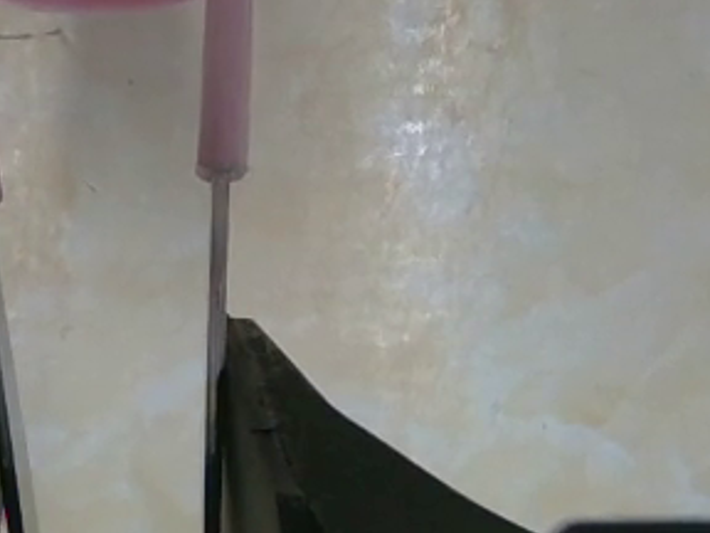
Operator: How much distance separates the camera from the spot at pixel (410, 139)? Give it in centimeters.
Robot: 19.3 cm.
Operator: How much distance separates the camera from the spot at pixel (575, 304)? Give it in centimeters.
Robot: 21.2 cm.
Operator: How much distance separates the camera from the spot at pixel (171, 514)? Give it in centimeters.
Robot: 22.1 cm.
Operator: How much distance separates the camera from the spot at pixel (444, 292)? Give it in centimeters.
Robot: 20.8 cm.
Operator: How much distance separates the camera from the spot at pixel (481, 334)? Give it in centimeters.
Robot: 21.3 cm.
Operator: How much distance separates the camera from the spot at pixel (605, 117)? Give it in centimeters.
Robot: 19.7 cm.
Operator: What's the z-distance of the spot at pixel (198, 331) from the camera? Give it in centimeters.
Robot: 20.4 cm.
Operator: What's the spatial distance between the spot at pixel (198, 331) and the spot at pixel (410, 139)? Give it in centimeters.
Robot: 5.4 cm.
